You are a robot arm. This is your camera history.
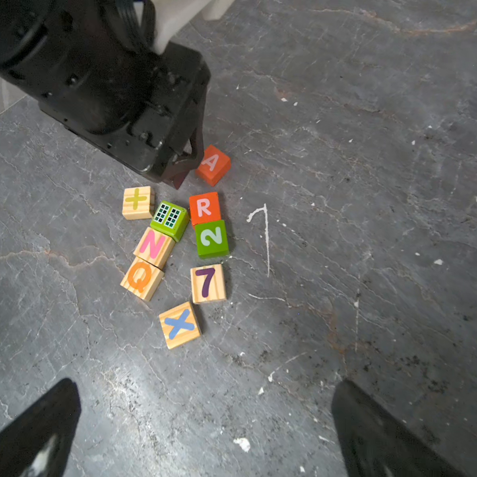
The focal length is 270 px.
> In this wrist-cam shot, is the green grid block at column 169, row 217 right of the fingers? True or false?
False.
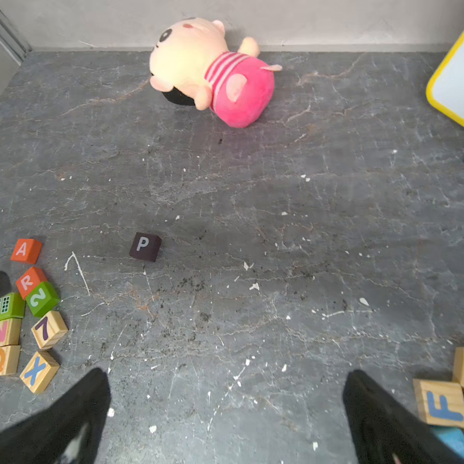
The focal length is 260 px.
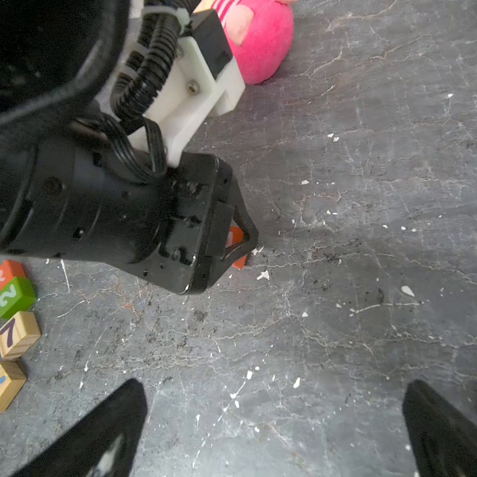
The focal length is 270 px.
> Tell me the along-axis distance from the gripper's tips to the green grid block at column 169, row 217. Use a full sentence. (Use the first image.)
Along where the gripper points, the separation between its tips and the green grid block at column 169, row 217 is 0.180 m.
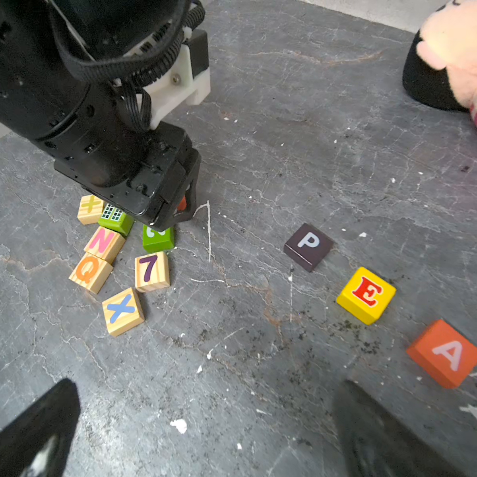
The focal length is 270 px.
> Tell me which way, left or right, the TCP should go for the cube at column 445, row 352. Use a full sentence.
From the hand's current position, the cube at column 445, row 352 is to the right.
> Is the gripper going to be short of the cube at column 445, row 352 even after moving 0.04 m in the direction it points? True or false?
True.
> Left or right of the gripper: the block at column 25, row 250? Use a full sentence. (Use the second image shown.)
Aligning the TCP with the block at column 25, row 250 requires a shift to the left.
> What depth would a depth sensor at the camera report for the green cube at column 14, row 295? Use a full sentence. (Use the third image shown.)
The depth of the green cube at column 14, row 295 is 0.273 m.
